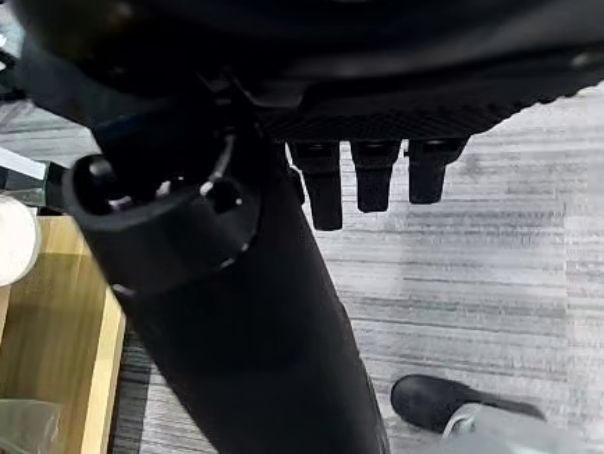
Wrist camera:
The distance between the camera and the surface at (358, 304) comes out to 609 mm.
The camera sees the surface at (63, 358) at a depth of 629 mm.
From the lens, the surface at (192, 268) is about 66 mm away.
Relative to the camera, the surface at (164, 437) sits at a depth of 659 mm.
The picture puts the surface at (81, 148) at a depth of 863 mm.
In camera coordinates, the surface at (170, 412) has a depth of 666 mm.
